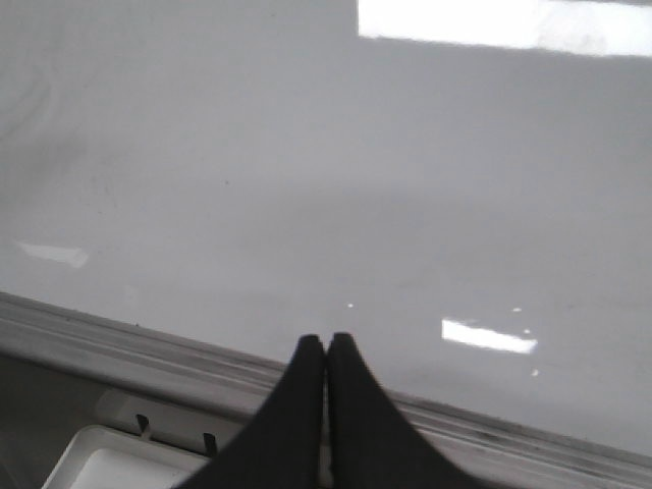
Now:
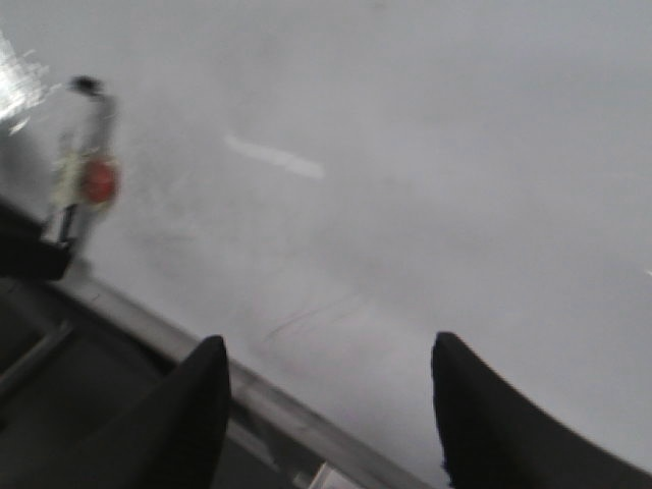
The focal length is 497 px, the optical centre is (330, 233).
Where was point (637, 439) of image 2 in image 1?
[376, 154]
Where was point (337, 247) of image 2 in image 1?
[12, 34]
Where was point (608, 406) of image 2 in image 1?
[341, 127]
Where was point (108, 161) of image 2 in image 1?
out of view
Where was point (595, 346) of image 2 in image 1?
[317, 63]
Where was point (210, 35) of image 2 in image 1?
out of view
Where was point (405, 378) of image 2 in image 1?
[113, 177]
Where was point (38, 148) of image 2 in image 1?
out of view
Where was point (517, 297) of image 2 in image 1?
[230, 33]
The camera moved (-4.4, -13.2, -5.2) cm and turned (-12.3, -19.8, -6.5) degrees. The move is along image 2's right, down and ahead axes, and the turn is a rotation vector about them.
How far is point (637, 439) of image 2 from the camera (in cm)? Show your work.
Same point in image 1: (376, 154)
Lens distortion: small
With the camera's turn undone = (376, 154) rotated by (12.3, 19.8, 6.5) degrees = (590, 41)
Disparity in y = 41 - 439 = -398 px
Pixels from centre = 41 - 233 = -192 px
Depth = (focal length · move down - pixels from centre · move ahead) / disparity = (497 · (-13.2) - (-192) · (-5.2)) / (-398) = (-6560.4 - 998.4) / (-398) = -7558.8 / (-398) = 19.0 cm
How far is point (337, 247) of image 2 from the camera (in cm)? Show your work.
Same point in image 1: (12, 34)
Lens distortion: small
With the camera's turn undone = (12, 34) rotated by (12.3, 19.8, 6.5) degrees = (224, -90)
Disparity in y = -90 - 247 = -337 px
Pixels from centre = -90 - 233 = -323 px
Depth = (focal length · move down - pixels from centre · move ahead) / disparity = (497 · (-13.2) - (-323) · (-5.2)) / (-337) = (-6560.4 - 1679.6) / (-337) = -8240 / (-337) = 24.5 cm
